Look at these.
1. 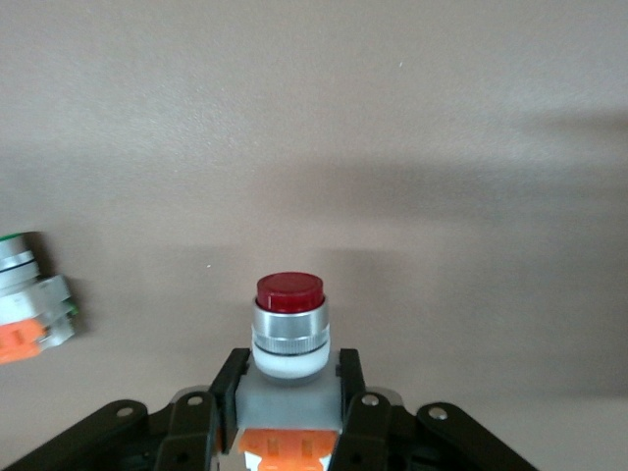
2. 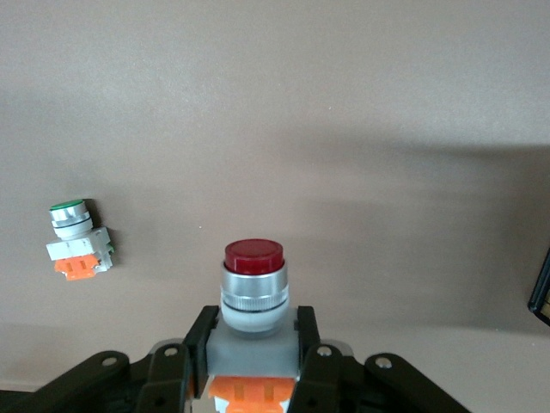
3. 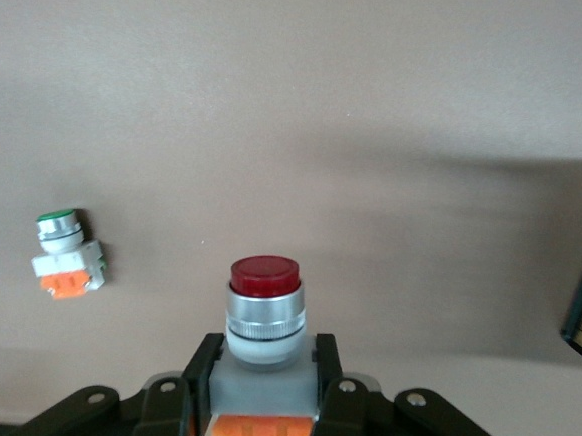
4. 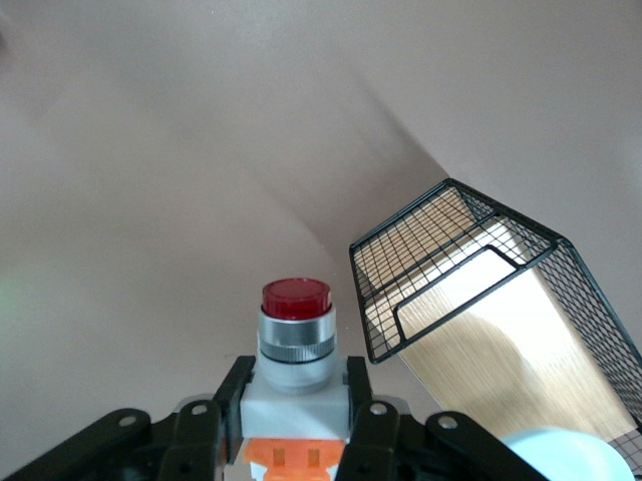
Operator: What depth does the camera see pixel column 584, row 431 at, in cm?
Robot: 40.3
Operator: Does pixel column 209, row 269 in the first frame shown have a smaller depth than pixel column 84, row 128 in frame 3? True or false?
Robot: true
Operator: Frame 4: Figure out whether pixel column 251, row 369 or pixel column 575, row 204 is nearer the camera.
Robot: pixel column 251, row 369
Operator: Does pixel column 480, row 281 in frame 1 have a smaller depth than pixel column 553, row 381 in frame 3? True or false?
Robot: true
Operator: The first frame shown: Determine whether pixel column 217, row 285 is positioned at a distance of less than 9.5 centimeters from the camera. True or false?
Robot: false
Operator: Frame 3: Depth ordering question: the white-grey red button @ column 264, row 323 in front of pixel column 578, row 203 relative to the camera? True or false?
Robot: true
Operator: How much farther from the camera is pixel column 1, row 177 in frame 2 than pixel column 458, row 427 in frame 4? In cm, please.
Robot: 17.3
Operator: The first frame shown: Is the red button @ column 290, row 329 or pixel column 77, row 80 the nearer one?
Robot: red button @ column 290, row 329
